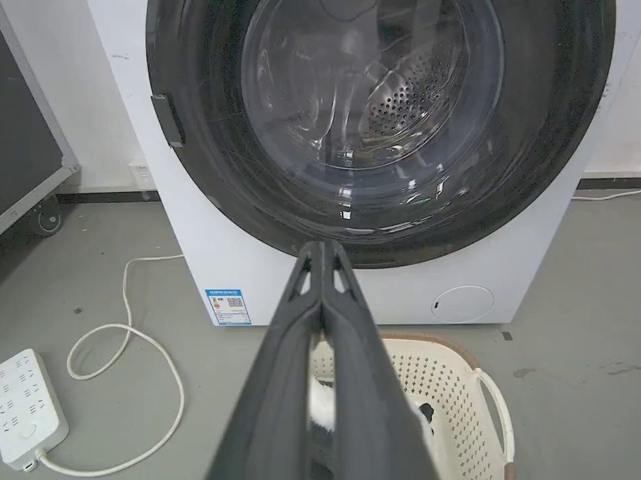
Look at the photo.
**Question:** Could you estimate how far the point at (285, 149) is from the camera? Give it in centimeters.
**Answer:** Approx. 45.7 centimeters

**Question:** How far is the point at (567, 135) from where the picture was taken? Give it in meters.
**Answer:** Approx. 0.344 meters

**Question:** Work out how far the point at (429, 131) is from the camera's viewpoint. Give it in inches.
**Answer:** Approx. 17.3 inches

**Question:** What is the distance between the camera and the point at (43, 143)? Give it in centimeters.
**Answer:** Approx. 95.4 centimeters

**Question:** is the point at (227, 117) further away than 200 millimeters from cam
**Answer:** Yes

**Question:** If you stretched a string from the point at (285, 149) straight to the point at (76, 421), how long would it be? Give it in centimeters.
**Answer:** Approx. 61.0 centimeters

